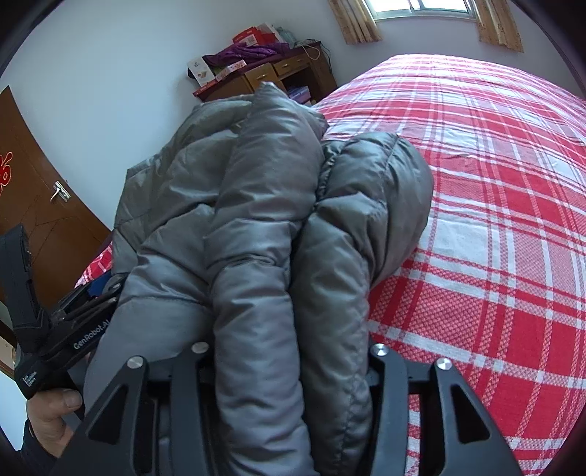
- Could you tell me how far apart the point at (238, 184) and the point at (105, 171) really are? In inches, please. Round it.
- ~64 in
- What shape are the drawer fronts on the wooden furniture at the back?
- Rectangular
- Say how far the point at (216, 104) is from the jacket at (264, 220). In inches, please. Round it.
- ~6 in
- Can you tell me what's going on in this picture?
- A black two-fingered gripper is holding up a bunched grey quilted jacket beside a bed with a red and white plaid cover in a bedroom.
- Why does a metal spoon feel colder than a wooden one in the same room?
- Metal conducts heat away from your hand faster than wood does, so it feels colder even at the same temperature.
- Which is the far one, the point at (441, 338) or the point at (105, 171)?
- The point at (105, 171)
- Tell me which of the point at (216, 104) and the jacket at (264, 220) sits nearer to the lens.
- The jacket at (264, 220)
